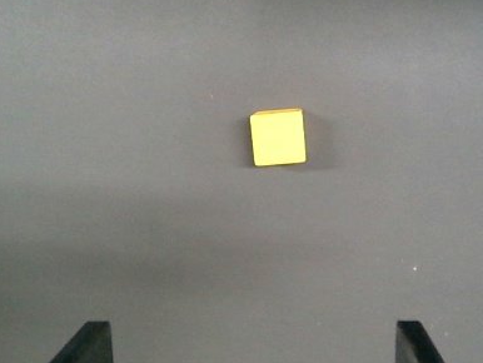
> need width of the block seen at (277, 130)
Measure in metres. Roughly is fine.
0.05 metres
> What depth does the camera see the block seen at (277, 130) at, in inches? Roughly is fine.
18 inches
